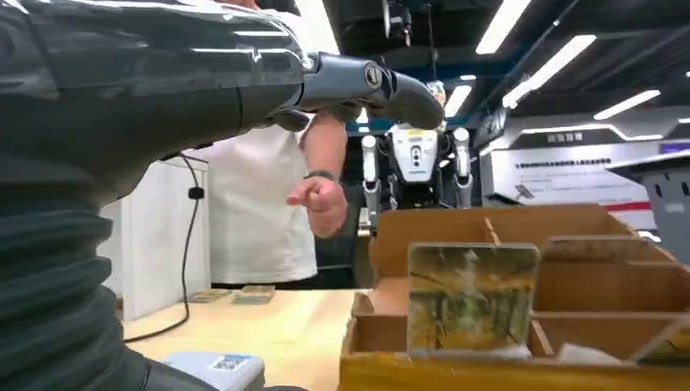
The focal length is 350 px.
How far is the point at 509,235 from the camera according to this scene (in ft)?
1.017

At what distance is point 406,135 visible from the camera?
2.075 metres

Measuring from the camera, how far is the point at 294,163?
2.543 ft

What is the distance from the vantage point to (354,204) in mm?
1468

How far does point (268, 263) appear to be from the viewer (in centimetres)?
74.0

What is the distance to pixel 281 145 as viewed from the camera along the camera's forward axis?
30.14 inches

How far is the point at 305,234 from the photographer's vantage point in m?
0.798

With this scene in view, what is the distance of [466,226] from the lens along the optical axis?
0.316 m

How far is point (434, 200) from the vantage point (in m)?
2.143
